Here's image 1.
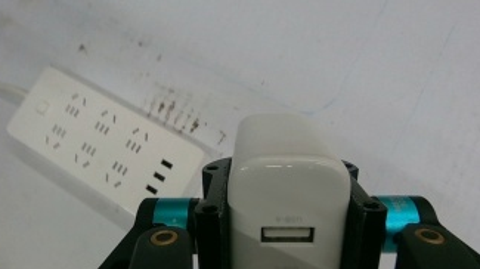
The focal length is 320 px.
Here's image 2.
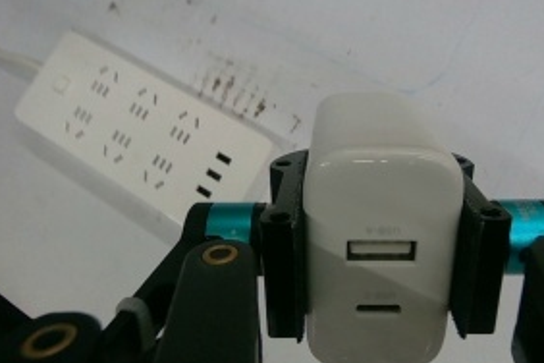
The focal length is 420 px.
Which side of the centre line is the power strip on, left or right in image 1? Left.
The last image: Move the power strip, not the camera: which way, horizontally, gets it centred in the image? Right.
